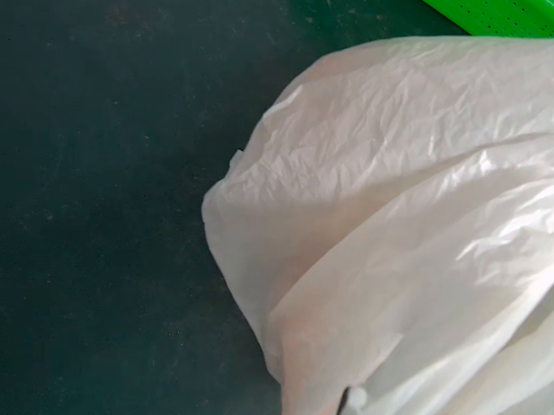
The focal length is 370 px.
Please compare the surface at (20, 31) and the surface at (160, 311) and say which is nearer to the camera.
The surface at (160, 311) is closer to the camera.
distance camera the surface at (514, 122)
It's about 9.2 centimetres away.
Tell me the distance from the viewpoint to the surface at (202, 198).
Looks like 28.7 centimetres.
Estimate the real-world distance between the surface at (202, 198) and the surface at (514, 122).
Looks like 22.8 centimetres.
